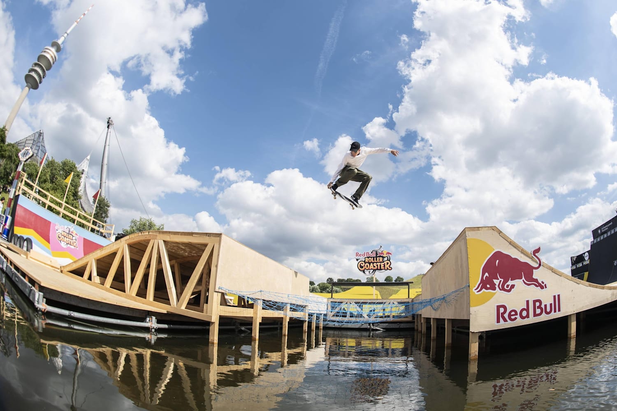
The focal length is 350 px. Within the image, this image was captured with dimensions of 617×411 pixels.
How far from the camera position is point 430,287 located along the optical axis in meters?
23.3

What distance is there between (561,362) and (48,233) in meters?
35.2

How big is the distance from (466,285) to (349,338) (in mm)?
15169

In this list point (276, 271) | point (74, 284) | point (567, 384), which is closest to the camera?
point (567, 384)

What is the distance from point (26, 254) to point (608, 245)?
51439 mm

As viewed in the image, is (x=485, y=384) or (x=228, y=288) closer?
(x=485, y=384)

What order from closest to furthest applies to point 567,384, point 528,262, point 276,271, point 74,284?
point 567,384, point 528,262, point 74,284, point 276,271

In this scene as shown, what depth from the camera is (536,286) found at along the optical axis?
44.4ft

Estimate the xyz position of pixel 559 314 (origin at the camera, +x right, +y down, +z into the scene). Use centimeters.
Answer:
(999, 433, 1384)

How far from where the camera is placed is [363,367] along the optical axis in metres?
13.2

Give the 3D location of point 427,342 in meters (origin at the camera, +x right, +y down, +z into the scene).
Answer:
(7.85, 9.01, 22.86)

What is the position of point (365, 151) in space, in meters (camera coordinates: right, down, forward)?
(1.56, -1.49, 9.60)

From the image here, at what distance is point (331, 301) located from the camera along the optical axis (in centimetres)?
3766

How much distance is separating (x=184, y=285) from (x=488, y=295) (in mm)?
24204

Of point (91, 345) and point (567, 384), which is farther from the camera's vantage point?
point (91, 345)

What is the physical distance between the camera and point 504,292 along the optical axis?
1318cm

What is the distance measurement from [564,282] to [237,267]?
49.5 feet

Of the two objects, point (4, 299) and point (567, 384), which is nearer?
point (567, 384)

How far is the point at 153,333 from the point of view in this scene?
56.6 feet

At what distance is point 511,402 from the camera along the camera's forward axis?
769 cm

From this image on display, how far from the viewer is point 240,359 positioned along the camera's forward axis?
1340cm

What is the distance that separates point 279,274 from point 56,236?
20.1 metres

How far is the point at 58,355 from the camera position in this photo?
841cm
